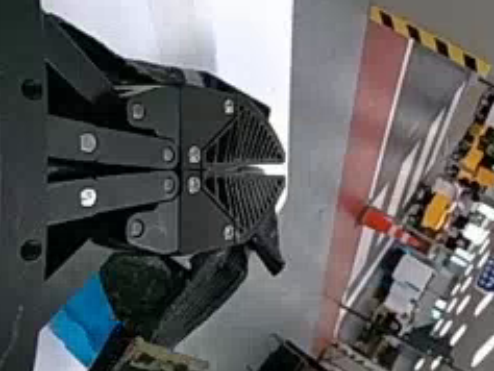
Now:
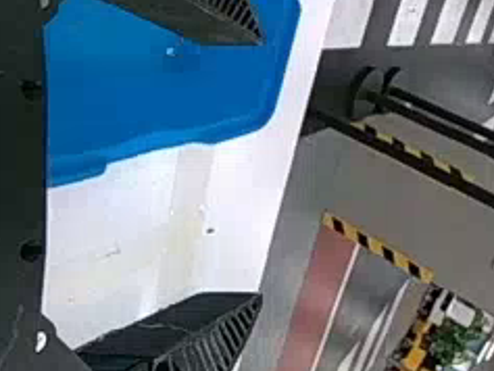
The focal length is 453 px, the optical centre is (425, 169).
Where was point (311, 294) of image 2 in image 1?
[367, 100]
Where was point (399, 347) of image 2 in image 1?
[457, 148]
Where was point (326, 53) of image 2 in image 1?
out of view
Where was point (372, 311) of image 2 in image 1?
[429, 114]
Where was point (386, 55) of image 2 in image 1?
out of view
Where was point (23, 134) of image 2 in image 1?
on the gripper
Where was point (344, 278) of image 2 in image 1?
[399, 80]
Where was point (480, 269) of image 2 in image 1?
out of view
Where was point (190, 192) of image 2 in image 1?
out of view
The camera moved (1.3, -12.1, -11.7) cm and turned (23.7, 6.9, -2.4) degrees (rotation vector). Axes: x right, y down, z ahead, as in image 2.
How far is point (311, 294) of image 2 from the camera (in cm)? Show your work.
In image 1: (367, 100)
Lens distortion: small
With the camera's turn undone = (367, 100) rotated by (-23.7, -6.9, 2.4) degrees = (307, 288)
Shift in y = 288 - 294 = -6 px, too small to triangulate
Estimated depth ≈ 347.6 cm
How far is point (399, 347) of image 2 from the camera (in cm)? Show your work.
In image 1: (457, 148)
Lens distortion: small
With the camera's turn undone = (457, 148) rotated by (-23.7, -6.9, 2.4) degrees = (399, 344)
Shift in y = 344 - 347 = -3 px, too small to triangulate
Estimated depth ≈ 973.6 cm
